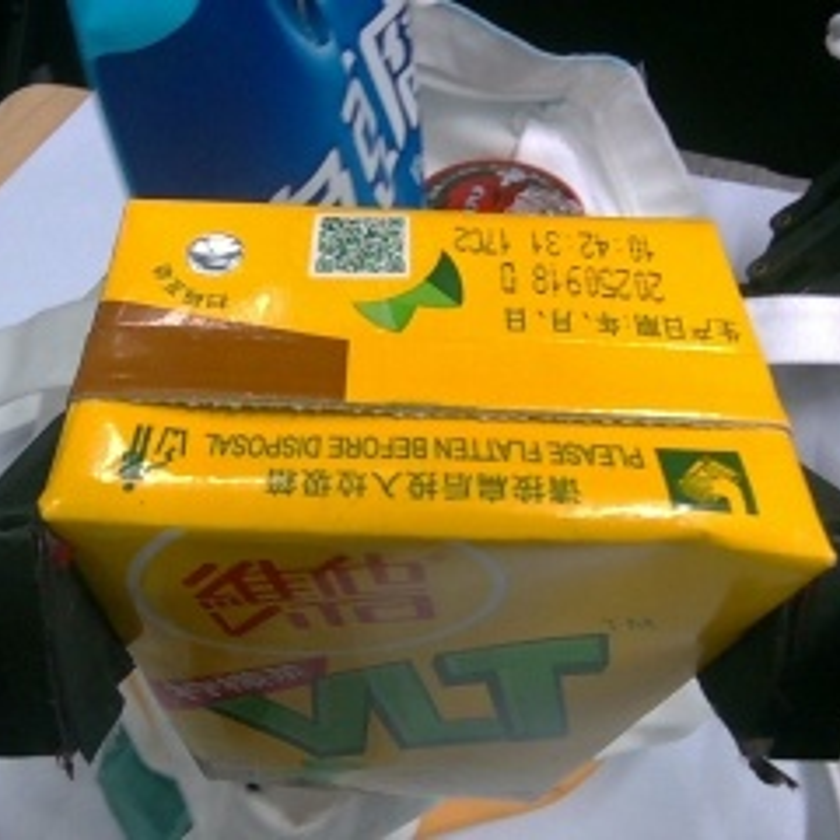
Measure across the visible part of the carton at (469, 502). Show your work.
Physical size ≈ 6.7 cm
Edges: (47, 487), (817, 515)
Size in pixels = √((817 − 47)² + (515 − 487)²) = 771 px
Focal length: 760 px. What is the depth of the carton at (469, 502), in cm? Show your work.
Depth = focal length × physical size ÷ size in pixels = 760 × 6.7 ÷ 771 = 6.6 cm
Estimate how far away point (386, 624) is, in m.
0.078
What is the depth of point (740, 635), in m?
0.077
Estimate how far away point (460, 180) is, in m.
0.288
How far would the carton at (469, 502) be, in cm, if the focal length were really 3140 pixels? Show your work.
Depth = focal length × physical size ÷ size in pixels = 3140 × 6.7 ÷ 771 = 27.3 cm
